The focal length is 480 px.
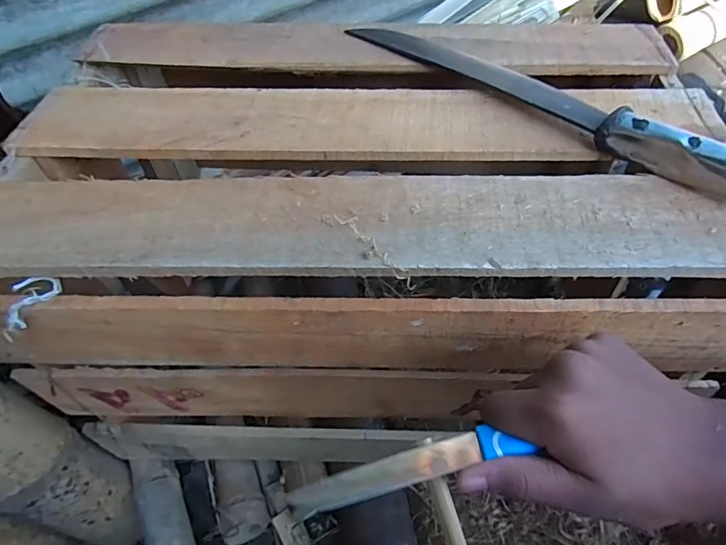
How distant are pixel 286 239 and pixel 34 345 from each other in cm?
20.5

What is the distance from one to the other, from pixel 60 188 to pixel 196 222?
0.389 ft

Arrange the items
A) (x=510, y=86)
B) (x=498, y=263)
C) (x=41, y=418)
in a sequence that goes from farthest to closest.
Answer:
(x=41, y=418), (x=510, y=86), (x=498, y=263)

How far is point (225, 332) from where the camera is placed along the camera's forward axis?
345mm

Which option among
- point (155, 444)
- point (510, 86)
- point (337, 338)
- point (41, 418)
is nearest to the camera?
point (337, 338)

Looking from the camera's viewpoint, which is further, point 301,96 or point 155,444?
point 155,444

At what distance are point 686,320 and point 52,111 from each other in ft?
1.710

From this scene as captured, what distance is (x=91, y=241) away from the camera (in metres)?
0.335

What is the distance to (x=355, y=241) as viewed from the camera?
1.015ft

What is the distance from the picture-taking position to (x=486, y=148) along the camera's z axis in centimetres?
36.5

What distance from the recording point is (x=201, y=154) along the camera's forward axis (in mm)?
399

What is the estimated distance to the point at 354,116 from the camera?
1.324 ft

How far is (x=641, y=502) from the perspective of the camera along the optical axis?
202 mm

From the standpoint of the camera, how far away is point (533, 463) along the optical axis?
213mm

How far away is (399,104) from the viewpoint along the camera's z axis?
408mm

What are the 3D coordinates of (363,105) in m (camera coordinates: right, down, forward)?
(0.002, -0.145, 0.409)

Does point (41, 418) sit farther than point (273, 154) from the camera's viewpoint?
Yes

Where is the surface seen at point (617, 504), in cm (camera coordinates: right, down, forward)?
(11.3, 10.2, 20.3)

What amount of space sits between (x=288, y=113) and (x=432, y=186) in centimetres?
15.4

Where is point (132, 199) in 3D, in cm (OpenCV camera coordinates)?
(-16.3, -5.3, 35.9)

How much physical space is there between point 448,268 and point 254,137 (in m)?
0.207

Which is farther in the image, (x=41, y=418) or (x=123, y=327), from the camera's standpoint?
(x=41, y=418)

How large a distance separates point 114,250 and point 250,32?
29.8cm
